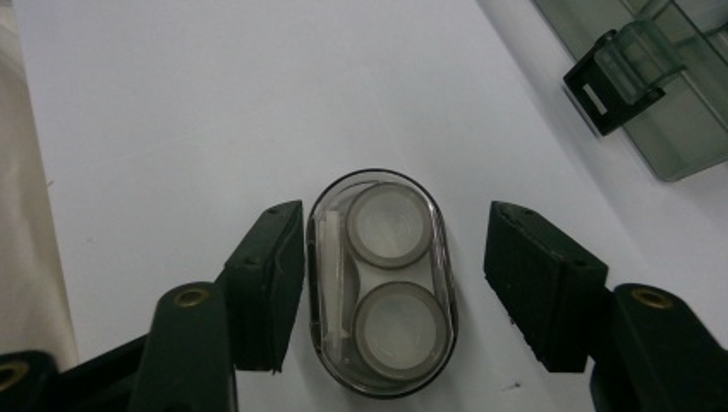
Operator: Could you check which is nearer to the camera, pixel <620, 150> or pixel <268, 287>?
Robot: Pixel <268, 287>
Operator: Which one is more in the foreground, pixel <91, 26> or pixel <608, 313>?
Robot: Pixel <608, 313>
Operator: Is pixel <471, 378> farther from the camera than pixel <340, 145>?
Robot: No
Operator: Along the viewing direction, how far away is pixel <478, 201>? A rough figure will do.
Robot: Approx. 130 mm
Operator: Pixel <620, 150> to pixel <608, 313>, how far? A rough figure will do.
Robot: Approx. 99 mm
